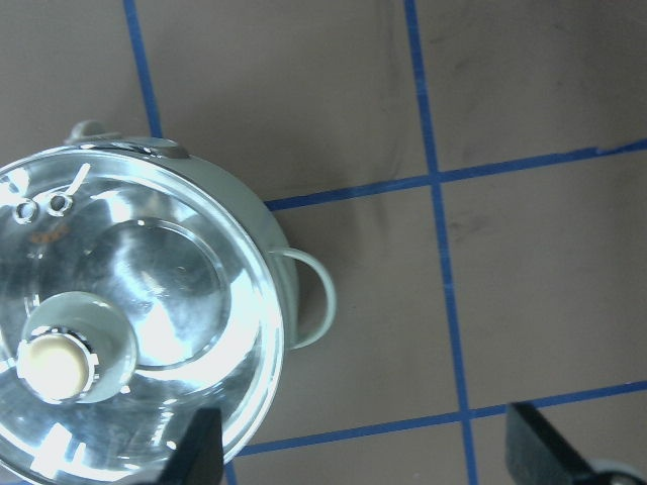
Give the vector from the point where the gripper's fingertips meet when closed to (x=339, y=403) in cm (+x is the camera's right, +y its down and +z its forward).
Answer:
(-0.2, 10.3, 30.3)

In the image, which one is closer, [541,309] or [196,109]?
[196,109]

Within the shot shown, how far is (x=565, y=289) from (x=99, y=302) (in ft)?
1.317

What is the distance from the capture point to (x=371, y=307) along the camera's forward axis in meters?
0.448

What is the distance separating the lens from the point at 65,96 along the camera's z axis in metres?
0.412

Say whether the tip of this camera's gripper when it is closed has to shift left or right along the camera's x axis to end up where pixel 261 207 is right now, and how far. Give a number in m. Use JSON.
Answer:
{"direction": "left", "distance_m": 0.066}

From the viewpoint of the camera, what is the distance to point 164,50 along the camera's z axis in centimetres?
40.8

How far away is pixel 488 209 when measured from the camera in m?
0.435

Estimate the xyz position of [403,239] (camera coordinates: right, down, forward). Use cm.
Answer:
(6.9, 0.1, 43.8)

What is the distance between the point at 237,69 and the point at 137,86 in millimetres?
89

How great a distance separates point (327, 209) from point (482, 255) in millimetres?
153

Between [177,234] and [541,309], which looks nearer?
[177,234]

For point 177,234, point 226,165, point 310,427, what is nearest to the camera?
point 177,234

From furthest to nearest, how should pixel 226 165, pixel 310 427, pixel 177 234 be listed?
pixel 310 427 > pixel 226 165 > pixel 177 234

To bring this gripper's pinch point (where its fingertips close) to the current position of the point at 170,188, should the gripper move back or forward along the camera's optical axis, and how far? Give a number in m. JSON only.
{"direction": "forward", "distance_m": 0.139}

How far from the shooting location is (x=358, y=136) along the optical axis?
0.422 m

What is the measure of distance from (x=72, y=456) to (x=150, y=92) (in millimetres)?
298

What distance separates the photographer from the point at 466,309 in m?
0.450

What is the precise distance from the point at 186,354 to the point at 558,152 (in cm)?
37.8

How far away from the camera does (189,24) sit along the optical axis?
1.329 feet

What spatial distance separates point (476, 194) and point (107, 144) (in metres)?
0.309

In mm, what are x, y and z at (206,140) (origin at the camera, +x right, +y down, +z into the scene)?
(-111, -89, 421)

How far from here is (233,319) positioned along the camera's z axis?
395 millimetres

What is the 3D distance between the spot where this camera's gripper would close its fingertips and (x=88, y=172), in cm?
24.1

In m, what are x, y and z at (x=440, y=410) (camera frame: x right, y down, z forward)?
(0.110, 0.171, 0.466)

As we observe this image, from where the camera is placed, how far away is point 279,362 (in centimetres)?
31.0
